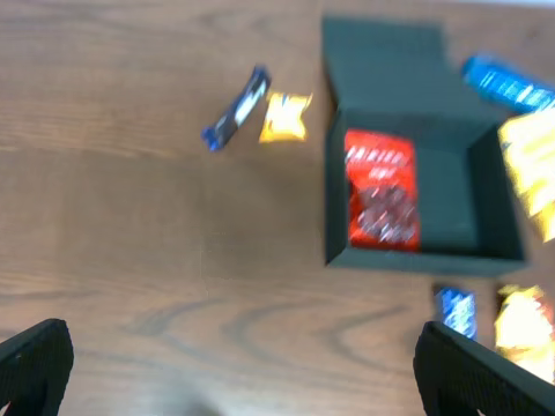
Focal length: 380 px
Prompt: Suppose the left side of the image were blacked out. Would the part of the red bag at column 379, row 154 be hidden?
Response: No

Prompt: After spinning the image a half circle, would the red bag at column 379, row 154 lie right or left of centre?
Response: Left

